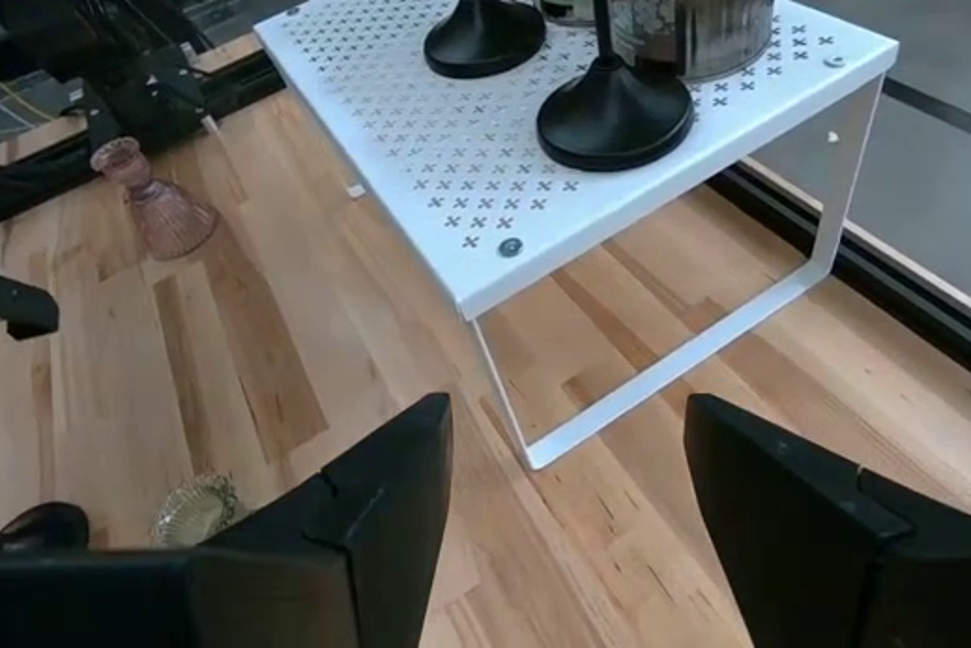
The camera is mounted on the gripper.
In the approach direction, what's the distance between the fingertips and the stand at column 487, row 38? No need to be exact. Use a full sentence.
The gripper's remaining advance to be level with the stand at column 487, row 38 is 10in.
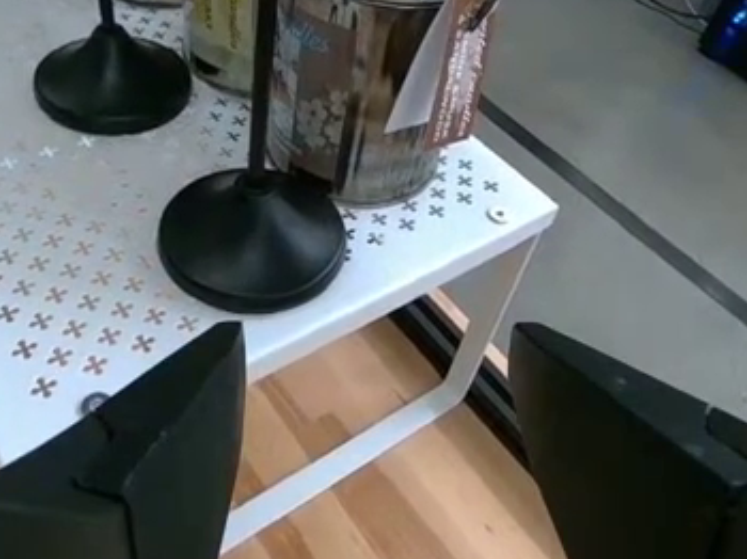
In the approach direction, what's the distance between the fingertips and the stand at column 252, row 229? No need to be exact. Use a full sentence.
The gripper's remaining advance to be level with the stand at column 252, row 229 is 5in.
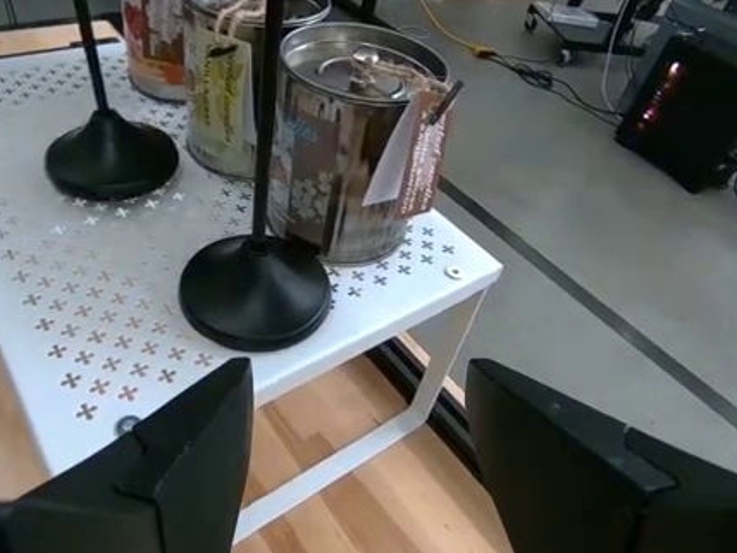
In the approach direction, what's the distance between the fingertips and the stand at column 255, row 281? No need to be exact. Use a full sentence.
The gripper's remaining advance to be level with the stand at column 255, row 281 is 5in.
